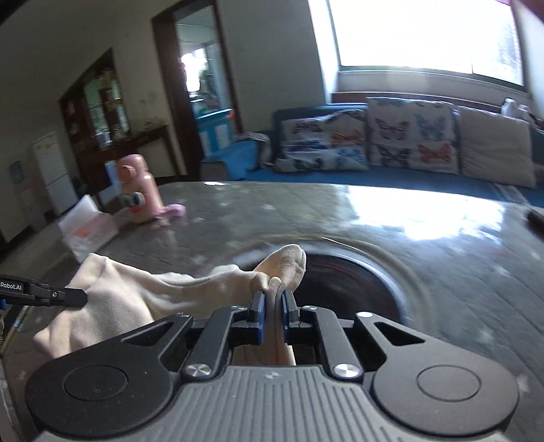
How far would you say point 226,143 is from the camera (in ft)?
11.64

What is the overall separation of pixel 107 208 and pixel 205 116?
6.003ft

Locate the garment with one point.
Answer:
[142,295]

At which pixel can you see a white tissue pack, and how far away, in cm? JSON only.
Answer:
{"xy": [90, 233], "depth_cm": 44.3}

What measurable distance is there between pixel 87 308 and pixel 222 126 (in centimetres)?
365.0

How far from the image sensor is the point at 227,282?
0.17 m

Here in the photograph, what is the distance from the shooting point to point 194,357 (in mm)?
60

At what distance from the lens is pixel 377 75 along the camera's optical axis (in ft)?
6.12

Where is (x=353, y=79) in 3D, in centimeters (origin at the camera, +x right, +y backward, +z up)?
(78.3, -197.8, 148.0)

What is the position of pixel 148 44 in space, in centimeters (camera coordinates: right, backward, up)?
(-133.2, -192.1, 208.0)

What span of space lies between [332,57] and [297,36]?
1.774 ft

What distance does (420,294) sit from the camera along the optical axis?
243 mm

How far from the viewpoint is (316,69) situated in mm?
1600

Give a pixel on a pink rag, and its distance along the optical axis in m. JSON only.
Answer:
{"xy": [173, 211], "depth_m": 0.510}

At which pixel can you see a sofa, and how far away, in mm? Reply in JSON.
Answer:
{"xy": [362, 177], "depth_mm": 1365}

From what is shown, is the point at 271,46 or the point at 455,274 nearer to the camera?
the point at 455,274

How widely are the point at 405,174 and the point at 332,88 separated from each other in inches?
42.83

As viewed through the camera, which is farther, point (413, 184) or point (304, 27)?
point (304, 27)

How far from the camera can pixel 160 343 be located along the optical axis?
0.07 metres

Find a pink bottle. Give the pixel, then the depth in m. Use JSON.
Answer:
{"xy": [139, 190], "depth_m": 0.494}

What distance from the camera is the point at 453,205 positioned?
376 millimetres

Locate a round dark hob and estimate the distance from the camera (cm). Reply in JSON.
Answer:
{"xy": [346, 282], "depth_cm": 29.0}
